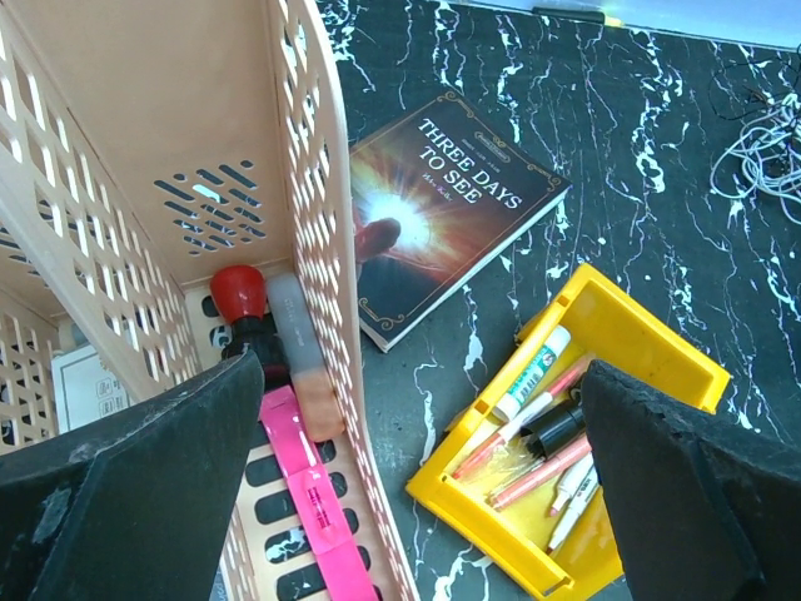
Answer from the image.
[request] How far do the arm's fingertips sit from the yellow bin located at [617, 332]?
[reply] 258 mm.
